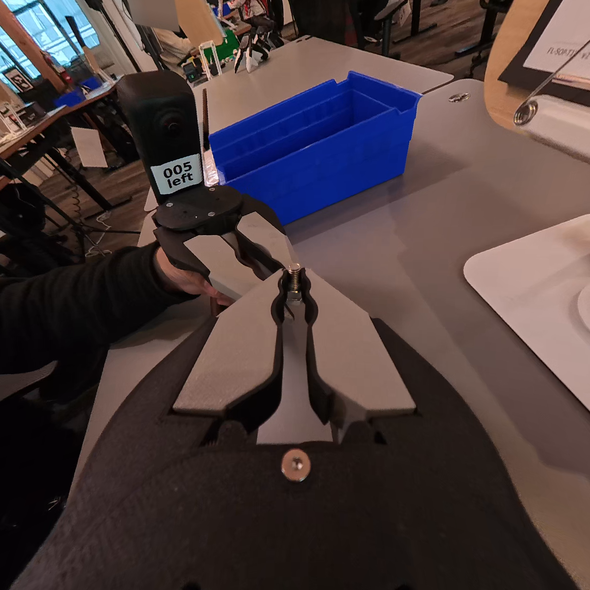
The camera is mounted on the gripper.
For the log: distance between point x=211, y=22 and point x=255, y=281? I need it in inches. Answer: around 68.4 inches
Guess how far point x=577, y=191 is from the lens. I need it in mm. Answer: around 281 millimetres
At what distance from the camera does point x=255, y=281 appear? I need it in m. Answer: around 0.162 metres
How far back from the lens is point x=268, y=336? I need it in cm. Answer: around 8.7 centimetres
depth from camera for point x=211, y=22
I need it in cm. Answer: around 121.4 centimetres
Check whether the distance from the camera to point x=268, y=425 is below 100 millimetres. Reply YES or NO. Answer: NO
